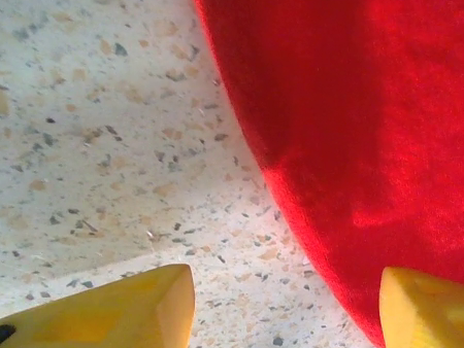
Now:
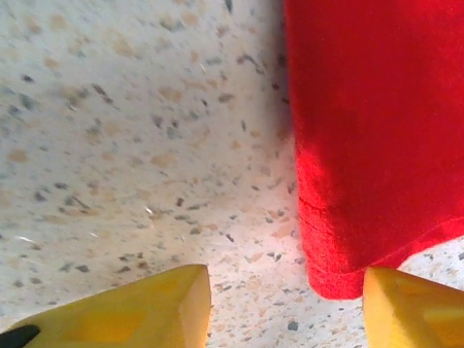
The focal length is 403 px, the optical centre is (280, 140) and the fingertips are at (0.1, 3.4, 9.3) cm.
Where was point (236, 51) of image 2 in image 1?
[230, 98]
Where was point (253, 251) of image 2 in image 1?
[242, 271]
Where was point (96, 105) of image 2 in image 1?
[107, 143]
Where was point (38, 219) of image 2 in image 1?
[51, 240]
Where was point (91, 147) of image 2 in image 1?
[101, 178]
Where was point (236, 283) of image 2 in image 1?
[226, 300]
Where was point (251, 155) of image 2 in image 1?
[241, 187]
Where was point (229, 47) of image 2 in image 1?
[224, 95]
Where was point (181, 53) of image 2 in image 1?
[183, 99]
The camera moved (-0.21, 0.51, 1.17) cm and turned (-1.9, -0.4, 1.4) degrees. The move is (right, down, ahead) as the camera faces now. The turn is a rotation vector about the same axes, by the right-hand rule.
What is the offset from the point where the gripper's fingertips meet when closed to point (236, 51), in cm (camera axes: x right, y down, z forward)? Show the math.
In image 1: (230, 98)
Lens distortion: small
Corrected for the turn = (230, 98) rotated by (1.9, 0.4, -1.4) degrees = (231, 86)
Shift in y = 86 - 51 = 35 px
Pixels from centre = 86 - 140 = -54 px
Depth = (focal length · move down - pixels from centre · move ahead) / shift = (403 · 0.51 - (-54) · 1.17) / 35 = (205.53 - (-63.18)) / 35 = 268.71 / 35 = 7.7 cm
Right of the camera = (x - centre x) · depth / focal length = (236 - 280) · 7.7 / 403 = -0.8 cm
Down from the camera = (y - centre y) · depth / focal length = (51 - 140) · 7.7 / 403 = -1.7 cm
Offset = (right, down, depth) - fingertips = (-0.8, -1.7, 7.7) - (0.1, 3.4, 9.3) = (-0.9, -5.1, -1.6) cm
Between the fingers? no
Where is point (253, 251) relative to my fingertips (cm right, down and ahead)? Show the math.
In image 1: (242, 271)
Lens distortion: small
Corrected for the turn = (242, 271) rotated by (1.9, 0.4, -1.4) degrees = (248, 257)
Shift in y = 257 - 251 = 6 px, too small to triangulate
Depth by eye ≈ 10.5 cm
Right of the camera = (x - centre x) · depth / focal length = (253 - 280) · 10.5 / 403 = -0.7 cm
Down from the camera = (y - centre y) · depth / focal length = (251 - 140) · 10.5 / 403 = 2.9 cm
Offset = (right, down, depth) - fingertips = (-0.7, 2.9, 10.5) - (0.1, 3.4, 9.3) = (-0.8, -0.5, 1.2) cm
Between the fingers? maybe
